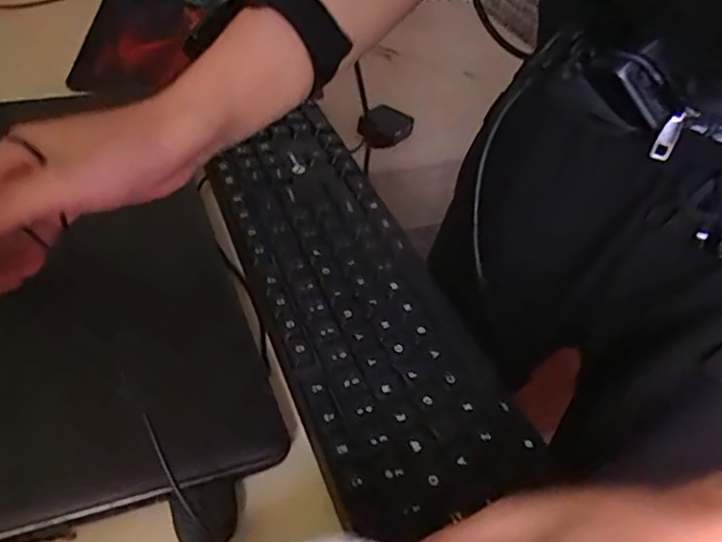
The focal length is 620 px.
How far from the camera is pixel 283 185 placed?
18.27 inches

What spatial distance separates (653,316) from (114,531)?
0.44 m

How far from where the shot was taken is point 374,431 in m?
0.32

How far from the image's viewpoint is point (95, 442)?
0.30 metres

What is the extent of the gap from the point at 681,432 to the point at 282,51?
1.364 feet

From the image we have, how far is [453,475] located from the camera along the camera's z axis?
12.35 inches

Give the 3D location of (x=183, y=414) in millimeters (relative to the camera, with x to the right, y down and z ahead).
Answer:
(-96, 77, 326)

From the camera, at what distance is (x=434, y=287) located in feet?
1.33

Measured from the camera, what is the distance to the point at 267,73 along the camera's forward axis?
0.34 meters

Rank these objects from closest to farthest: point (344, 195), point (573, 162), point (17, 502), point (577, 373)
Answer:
point (17, 502) < point (344, 195) < point (573, 162) < point (577, 373)

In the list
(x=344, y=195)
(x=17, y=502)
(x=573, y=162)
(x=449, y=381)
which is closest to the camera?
(x=17, y=502)

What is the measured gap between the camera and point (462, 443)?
328 millimetres

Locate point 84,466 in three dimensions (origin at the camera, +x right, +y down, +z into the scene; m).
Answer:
(-0.136, 0.096, 0.293)

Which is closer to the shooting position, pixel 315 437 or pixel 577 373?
pixel 315 437

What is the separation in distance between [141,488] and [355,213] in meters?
0.24

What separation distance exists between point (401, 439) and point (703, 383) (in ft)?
0.97

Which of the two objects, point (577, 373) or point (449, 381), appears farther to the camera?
point (577, 373)

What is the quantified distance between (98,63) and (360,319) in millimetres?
429

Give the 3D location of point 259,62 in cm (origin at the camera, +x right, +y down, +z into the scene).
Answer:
(-5.6, -11.4, 33.8)

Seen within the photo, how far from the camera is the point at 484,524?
0.23m

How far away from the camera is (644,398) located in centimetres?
54.3

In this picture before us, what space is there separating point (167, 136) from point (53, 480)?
0.18 metres

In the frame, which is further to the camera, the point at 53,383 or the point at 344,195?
the point at 344,195
